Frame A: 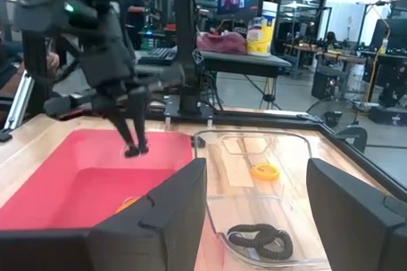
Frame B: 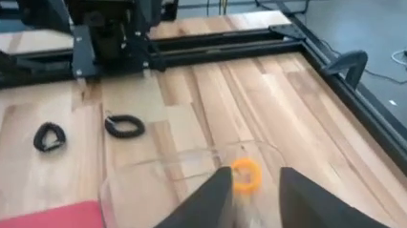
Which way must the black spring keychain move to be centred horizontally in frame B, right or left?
Right

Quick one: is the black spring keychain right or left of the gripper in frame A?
Right

